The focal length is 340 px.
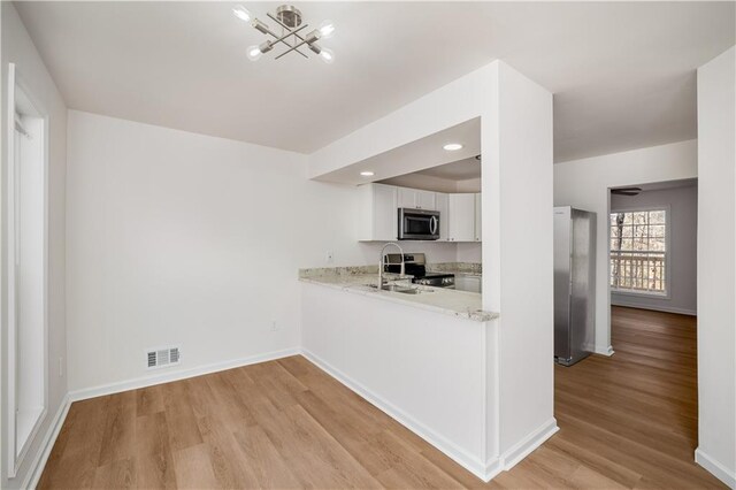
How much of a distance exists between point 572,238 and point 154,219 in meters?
4.39

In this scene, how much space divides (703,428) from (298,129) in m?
3.67

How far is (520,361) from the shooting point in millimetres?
2174

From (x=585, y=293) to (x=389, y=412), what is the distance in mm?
2849

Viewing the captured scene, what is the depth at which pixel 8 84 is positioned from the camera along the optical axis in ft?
4.97

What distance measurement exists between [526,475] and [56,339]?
330 cm

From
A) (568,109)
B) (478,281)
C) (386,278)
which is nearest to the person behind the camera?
(568,109)

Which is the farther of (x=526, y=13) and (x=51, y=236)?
(x=51, y=236)

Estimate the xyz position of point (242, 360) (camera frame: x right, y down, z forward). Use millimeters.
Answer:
(-1358, 1246, 3646)

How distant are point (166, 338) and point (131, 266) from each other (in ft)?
2.48

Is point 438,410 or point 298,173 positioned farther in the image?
point 298,173

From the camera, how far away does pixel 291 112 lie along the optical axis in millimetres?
2814

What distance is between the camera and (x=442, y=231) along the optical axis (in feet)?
16.9

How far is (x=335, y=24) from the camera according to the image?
5.54 feet

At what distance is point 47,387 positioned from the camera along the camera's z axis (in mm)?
2148

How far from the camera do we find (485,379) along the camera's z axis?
6.44 ft

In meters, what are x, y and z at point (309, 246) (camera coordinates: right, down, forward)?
(-0.71, 0.02, 4.12)

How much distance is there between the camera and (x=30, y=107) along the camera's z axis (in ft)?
6.39

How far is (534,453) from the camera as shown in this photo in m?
2.16

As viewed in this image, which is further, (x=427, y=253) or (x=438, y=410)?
(x=427, y=253)

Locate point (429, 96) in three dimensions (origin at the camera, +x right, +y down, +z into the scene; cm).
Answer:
(44, -107, 244)

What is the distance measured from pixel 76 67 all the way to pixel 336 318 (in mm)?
2695

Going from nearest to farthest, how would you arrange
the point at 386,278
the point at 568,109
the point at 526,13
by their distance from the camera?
the point at 526,13
the point at 568,109
the point at 386,278
